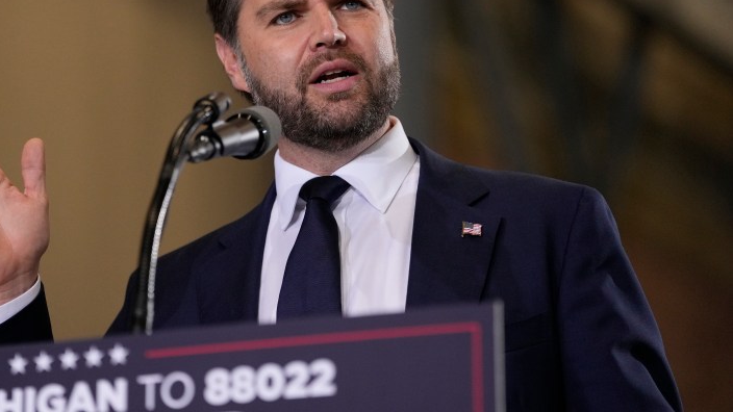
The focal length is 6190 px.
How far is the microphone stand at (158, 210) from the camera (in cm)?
502.9
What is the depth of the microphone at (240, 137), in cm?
507.3
